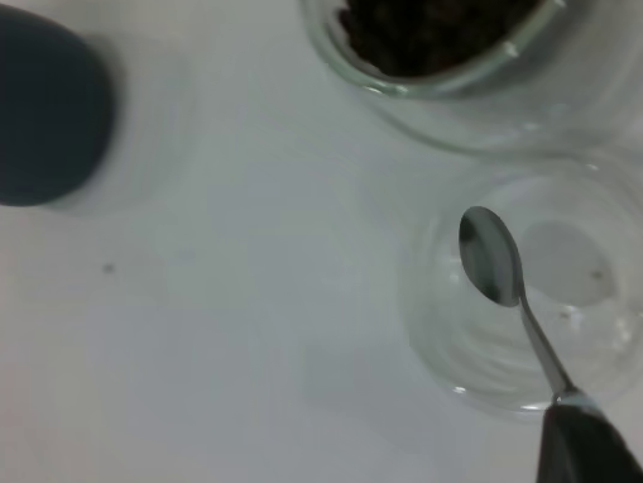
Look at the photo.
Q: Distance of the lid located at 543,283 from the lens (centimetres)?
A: The depth is 25.8 cm.
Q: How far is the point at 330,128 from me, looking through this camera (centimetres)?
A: Around 31.4 cm.
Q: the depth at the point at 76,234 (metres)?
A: Looks like 0.394 m.
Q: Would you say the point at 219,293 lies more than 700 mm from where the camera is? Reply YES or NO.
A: NO
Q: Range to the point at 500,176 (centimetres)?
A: About 27.1 cm.
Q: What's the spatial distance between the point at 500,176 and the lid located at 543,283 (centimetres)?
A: Around 4.1 cm, point to point.
